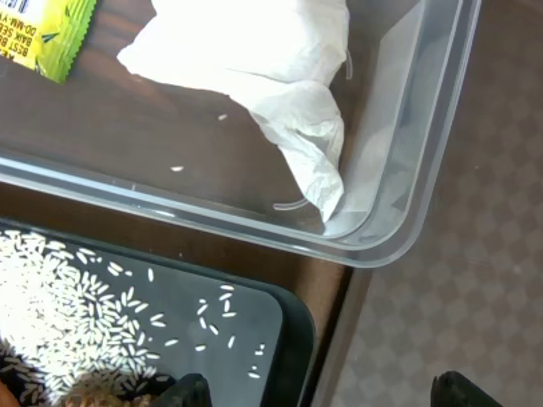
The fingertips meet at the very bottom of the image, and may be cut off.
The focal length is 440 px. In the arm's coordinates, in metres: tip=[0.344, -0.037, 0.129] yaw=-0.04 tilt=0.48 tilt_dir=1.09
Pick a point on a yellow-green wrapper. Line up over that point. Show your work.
Yellow-green wrapper: pixel (32, 31)
Going straight down, the gripper lands at: (264, 300)
Offset right in the image ≈ -0.103 m
Offset up in the image ≈ 0.121 m
Image right, in the arm's axes = (cos(yaw), sin(yaw)) = (cos(-0.04), sin(-0.04)) = (0.999, -0.040)
Image up, in the arm's axes = (-sin(yaw), cos(yaw)) = (0.040, 0.999)
Move = offset right · image right + offset up · image up = -0.103 · (0.999, -0.040) + 0.121 · (0.040, 0.999) = (-0.098, 0.125) m
New position = tip + move = (0.344, -0.037) + (-0.098, 0.125) = (0.246, 0.088) m
Distance to move = √((-0.098)² + 0.125²) = 0.159 m
Already lined up (within 0.02 m)? 0.159 ≥ 0.02, so no
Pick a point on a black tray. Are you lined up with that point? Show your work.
Black tray: pixel (258, 403)
Going straight down, the gripper lands at: (264, 300)
Offset right in the image ≈ -0.003 m
Offset up in the image ≈ -0.054 m
Image right, in the arm's axes = (cos(yaw), sin(yaw)) = (cos(-0.04), sin(-0.04)) = (0.999, -0.040)
Image up, in the arm's axes = (-sin(yaw), cos(yaw)) = (0.040, 0.999)
Move = offset right · image right + offset up · image up = -0.003 · (0.999, -0.040) + (-0.054) · (0.040, 0.999) = (-0.005, -0.054) m
New position = tip + move = (0.344, -0.037) + (-0.005, -0.054) = (0.339, -0.091) m
Distance to move = √((-0.005)² + (-0.054)²) = 0.054 m
Lined up (within 0.02 m)? 0.054 ≥ 0.02, so no
